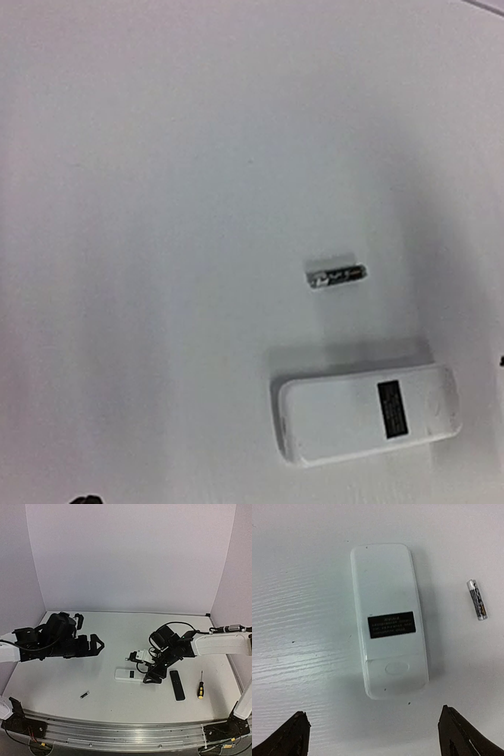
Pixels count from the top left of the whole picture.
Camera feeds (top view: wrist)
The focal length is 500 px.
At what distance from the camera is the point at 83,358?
0.907 ft

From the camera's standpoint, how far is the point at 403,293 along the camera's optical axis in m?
0.363

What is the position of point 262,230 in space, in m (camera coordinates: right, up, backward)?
(0.008, 0.015, -0.345)

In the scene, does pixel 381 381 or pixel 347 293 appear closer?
pixel 381 381

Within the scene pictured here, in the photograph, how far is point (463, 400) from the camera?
1.130 ft

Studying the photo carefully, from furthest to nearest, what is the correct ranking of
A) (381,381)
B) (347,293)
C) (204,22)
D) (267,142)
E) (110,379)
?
(204,22)
(267,142)
(347,293)
(381,381)
(110,379)

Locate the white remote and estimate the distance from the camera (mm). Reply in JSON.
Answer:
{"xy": [369, 413], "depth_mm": 298}

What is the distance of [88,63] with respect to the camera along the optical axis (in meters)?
0.354

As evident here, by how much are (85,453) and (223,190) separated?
7.64 inches

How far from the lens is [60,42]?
0.354 m

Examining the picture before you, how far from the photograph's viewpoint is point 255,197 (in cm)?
35.5

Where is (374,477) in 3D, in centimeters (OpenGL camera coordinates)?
(7.8, -14.9, -30.0)

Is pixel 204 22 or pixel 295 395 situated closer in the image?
pixel 295 395

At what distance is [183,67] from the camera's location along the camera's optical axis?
0.380m

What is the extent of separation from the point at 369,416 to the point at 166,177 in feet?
0.681

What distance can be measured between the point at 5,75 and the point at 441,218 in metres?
0.370

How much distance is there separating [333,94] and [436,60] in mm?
166

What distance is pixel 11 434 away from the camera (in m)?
0.247
